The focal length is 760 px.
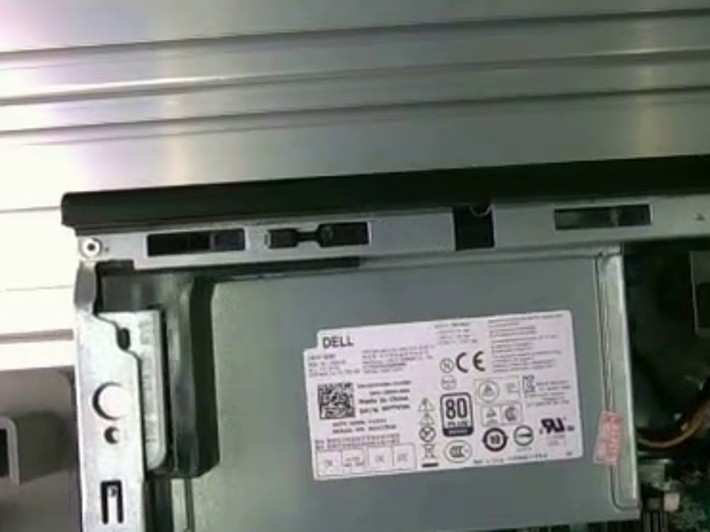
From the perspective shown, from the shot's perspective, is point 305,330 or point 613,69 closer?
point 305,330

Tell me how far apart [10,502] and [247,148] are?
0.21 meters

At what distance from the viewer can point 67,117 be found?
0.38m

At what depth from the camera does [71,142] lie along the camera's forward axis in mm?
382

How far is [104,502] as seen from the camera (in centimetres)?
19.6

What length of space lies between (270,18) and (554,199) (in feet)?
0.75

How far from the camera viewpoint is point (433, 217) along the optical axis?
0.21 m

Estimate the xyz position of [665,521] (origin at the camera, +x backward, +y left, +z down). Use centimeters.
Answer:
(-34.1, -14.5, 11.9)

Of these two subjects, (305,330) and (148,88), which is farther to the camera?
(148,88)

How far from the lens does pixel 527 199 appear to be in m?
0.21

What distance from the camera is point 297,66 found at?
385 mm

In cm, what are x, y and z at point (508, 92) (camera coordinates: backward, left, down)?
(-38.4, -7.7, -8.6)

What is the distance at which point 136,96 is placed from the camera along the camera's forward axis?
38.4 centimetres

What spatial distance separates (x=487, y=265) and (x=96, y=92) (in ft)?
0.83

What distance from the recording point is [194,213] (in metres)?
0.21

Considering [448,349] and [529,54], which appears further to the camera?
[529,54]

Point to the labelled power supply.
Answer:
(410, 402)

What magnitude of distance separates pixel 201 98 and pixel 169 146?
29mm
